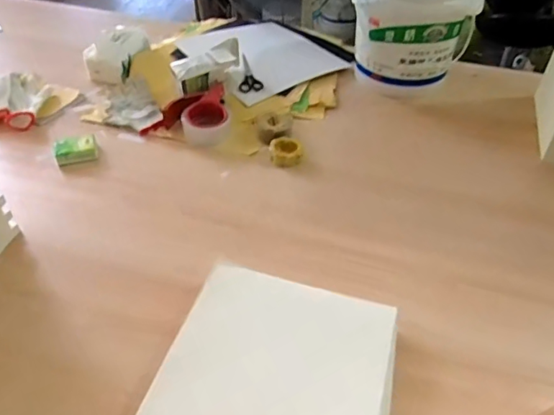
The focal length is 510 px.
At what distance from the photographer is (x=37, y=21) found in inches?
63.10

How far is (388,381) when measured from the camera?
615mm

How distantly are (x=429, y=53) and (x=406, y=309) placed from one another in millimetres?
596

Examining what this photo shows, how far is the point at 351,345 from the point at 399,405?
0.10 m

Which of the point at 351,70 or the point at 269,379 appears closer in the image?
the point at 269,379

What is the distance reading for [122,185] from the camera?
89.1cm

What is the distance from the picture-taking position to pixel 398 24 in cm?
103.3

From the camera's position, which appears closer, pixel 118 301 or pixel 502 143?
pixel 118 301

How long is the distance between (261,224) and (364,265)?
182 mm

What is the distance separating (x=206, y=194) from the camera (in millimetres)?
877

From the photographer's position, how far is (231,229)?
83.1cm

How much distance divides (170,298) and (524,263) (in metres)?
0.54

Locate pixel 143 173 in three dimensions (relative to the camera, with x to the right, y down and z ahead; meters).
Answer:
(-0.240, -0.061, 0.918)

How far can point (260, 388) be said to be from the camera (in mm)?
573

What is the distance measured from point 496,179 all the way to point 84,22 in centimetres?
139.4

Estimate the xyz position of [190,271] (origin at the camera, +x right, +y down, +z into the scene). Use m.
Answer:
(-0.129, 0.095, 0.762)

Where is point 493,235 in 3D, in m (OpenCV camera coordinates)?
(0.351, 0.045, 0.834)

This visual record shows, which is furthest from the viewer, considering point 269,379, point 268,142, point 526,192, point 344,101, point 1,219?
point 344,101

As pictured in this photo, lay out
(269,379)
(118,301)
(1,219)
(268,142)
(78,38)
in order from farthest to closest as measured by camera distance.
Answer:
1. (78,38)
2. (268,142)
3. (1,219)
4. (118,301)
5. (269,379)

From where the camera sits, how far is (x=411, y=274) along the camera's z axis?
0.79 m

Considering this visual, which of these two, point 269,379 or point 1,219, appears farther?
point 1,219

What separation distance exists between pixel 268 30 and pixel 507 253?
813mm

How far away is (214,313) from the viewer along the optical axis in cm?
66.0
